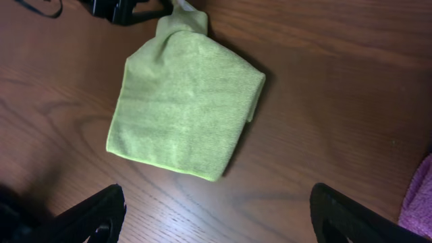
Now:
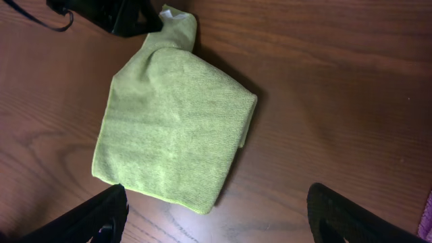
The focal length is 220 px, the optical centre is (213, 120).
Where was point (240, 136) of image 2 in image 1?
[249, 110]
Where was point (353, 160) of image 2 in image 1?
[350, 140]
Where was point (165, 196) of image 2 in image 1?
[176, 167]
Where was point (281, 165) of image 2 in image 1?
[284, 141]
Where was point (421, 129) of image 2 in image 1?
[412, 116]
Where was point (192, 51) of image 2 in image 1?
[206, 34]
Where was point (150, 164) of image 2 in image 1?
[162, 138]
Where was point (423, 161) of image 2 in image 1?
[412, 143]
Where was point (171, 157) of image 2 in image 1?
[183, 131]
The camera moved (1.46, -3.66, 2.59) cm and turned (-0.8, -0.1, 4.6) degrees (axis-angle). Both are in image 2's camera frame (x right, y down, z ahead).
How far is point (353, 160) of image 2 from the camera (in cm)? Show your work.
Same point in image 1: (350, 140)
Lens distortion: small
Corrected for the turn = (350, 140) rotated by (0.8, 0.1, -4.6) degrees = (351, 126)
Parallax in y = 126 - 160 = -34 px
Pixels from centre = 126 - 120 = 6 px
Depth = (focal length * move down - pixels from centre * move ahead) / parallax = (220 * (-3.66) - 6 * 2.59) / (-34) = (-805.2 - 15.54) / (-34) = -820.74 / (-34) = 24.1 cm
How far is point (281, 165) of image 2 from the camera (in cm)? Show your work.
Same point in image 1: (284, 141)
Lens distortion: small
Corrected for the turn = (284, 141) rotated by (0.8, 0.1, -4.6) degrees = (286, 132)
Parallax in y = 132 - 165 = -33 px
Pixels from centre = 132 - 120 = 12 px
Depth = (focal length * move down - pixels from centre * move ahead) / parallax = (220 * (-3.66) - 12 * 2.59) / (-33) = (-805.2 - 31.08) / (-33) = -836.28 / (-33) = 25.3 cm
